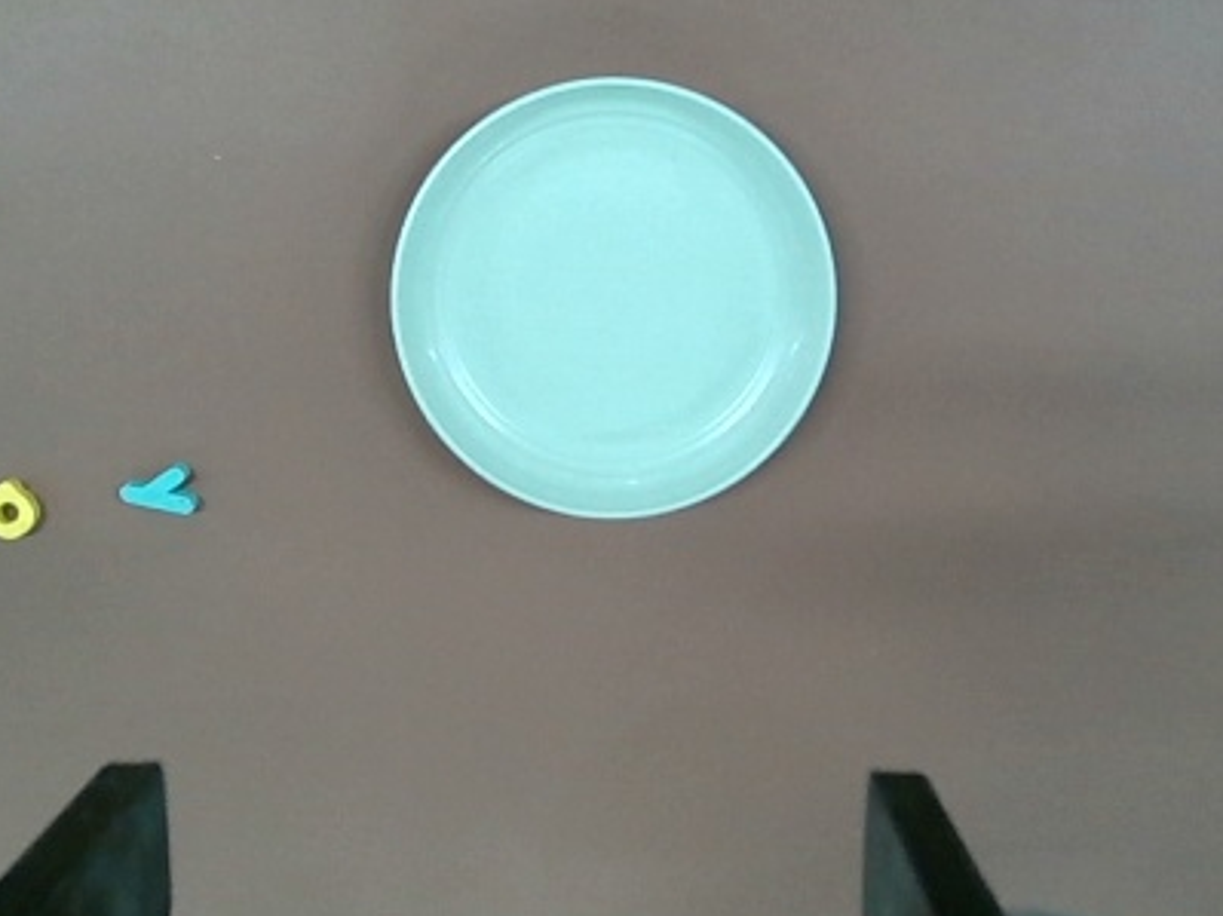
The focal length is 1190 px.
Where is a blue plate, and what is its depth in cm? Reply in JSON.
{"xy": [614, 268], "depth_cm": 54.9}
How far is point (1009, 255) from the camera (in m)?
0.55
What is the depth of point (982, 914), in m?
0.12
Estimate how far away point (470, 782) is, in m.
0.60
